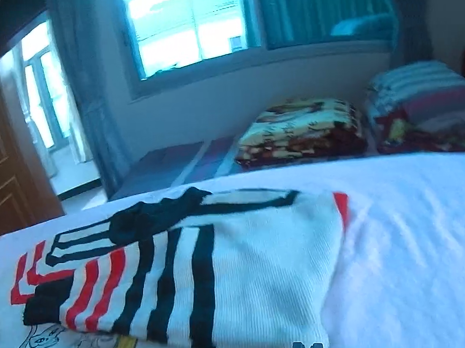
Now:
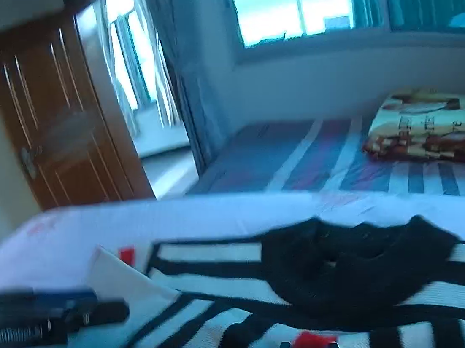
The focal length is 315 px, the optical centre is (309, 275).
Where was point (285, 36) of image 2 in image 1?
[177, 65]
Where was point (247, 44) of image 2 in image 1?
[144, 76]
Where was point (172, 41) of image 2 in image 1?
[78, 80]
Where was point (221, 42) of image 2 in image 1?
[120, 78]
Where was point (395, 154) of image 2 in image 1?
[264, 160]
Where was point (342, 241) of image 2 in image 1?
[150, 210]
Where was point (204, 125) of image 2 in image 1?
[109, 157]
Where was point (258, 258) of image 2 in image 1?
[108, 229]
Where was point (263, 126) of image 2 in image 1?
[160, 152]
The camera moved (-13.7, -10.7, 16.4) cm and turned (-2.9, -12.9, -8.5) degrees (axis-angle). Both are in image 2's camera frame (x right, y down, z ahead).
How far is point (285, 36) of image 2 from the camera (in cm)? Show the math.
Same point in image 1: (177, 65)
Lens distortion: too large to triangulate
Depth ≈ 137.2 cm
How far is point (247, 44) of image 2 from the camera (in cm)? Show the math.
Same point in image 1: (144, 76)
Lens distortion: too large to triangulate
Depth ≈ 139.7 cm
